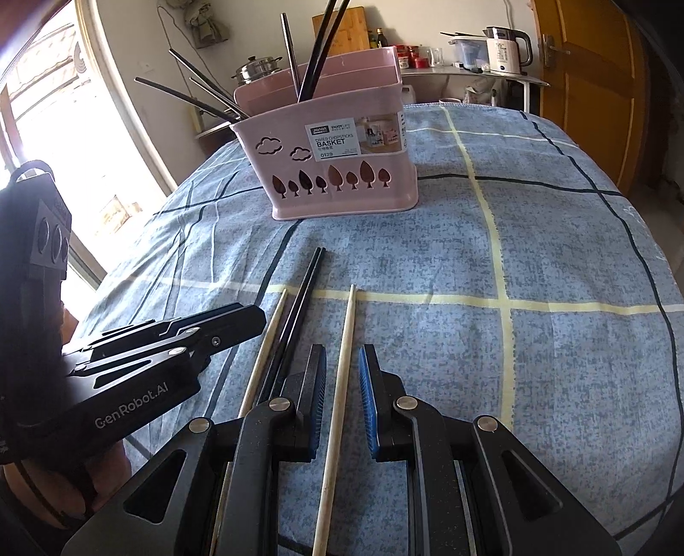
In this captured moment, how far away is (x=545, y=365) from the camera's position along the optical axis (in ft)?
0.352

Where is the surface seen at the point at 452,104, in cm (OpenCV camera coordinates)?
(22.2, -36.3, 39.3)

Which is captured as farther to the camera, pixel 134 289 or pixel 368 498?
pixel 134 289

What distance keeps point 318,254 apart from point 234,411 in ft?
0.425

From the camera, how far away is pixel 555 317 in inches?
4.72

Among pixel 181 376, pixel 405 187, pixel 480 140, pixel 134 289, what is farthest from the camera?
pixel 480 140

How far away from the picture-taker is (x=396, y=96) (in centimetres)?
14.7

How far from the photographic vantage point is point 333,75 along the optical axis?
0.562 ft

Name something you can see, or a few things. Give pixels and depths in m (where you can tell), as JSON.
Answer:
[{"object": "bright window", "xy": [51, 128]}, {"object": "pink chopstick basket", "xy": [342, 167], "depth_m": 0.203}]

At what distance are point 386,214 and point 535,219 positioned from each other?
13.2 cm

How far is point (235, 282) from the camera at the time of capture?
0.209 metres

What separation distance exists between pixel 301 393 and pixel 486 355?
0.099 meters

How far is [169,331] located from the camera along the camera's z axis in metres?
0.127

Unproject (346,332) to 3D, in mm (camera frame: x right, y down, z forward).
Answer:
(3, 27, 154)

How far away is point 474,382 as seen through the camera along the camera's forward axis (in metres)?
0.117

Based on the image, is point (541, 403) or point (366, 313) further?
point (366, 313)

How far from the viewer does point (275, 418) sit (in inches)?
2.77

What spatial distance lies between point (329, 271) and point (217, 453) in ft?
0.484
